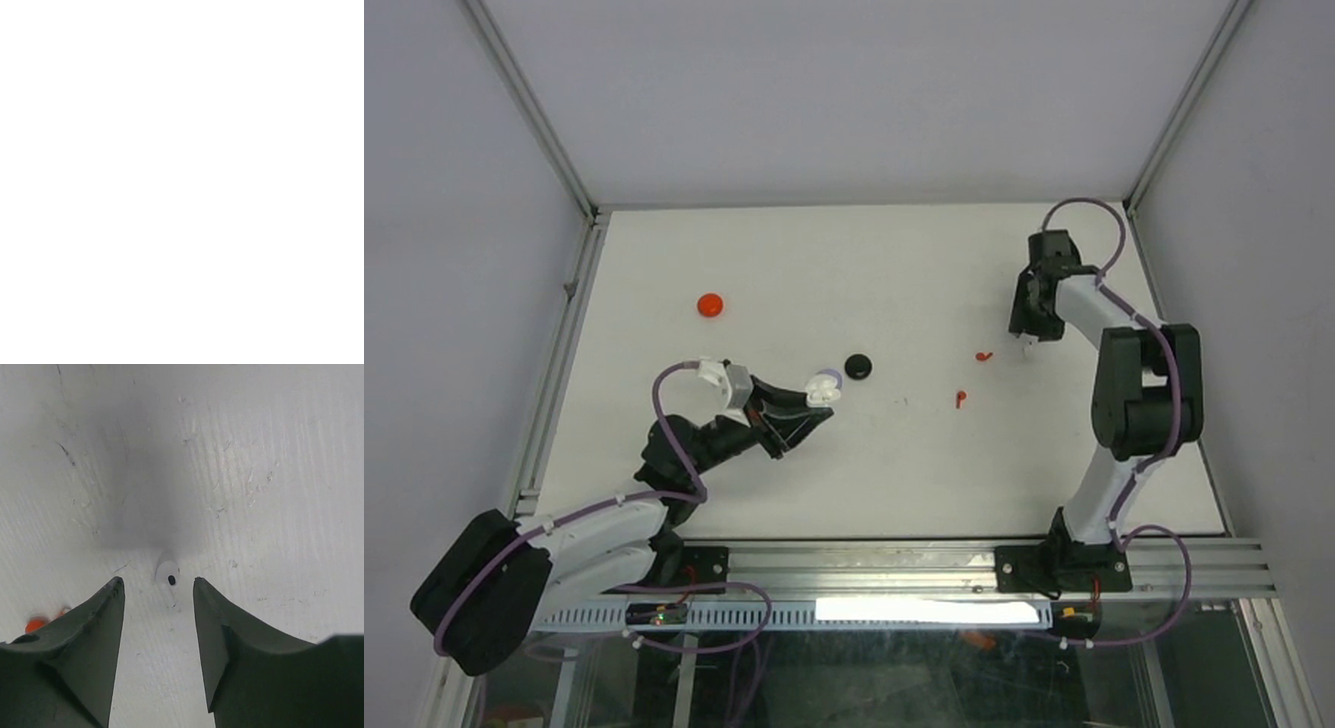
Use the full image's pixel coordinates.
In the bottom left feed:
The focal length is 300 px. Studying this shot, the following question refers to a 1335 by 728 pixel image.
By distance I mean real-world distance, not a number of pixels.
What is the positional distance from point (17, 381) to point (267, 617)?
193 millimetres

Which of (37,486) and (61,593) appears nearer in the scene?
(37,486)

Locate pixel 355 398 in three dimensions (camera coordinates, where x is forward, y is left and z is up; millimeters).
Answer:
(151, -85, 73)

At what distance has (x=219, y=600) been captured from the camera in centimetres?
11.0

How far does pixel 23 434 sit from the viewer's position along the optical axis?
0.141 m

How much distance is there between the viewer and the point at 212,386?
142 mm

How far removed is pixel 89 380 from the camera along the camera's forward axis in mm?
136

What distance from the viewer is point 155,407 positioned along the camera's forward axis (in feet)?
0.470

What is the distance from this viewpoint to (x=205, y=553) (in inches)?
6.90

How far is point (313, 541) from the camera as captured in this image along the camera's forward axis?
17.9 centimetres

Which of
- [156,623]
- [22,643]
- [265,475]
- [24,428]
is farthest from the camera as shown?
[156,623]

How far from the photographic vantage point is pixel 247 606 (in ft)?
0.631

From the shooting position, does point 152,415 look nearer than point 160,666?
Yes

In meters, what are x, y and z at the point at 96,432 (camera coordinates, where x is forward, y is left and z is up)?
(0.145, 0.043, 0.057)

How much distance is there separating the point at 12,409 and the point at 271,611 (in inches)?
7.35

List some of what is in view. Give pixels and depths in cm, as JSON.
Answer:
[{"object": "bench", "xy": [297, 455], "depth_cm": 15.9}]

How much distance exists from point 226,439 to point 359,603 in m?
0.139

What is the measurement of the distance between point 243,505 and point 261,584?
53 millimetres
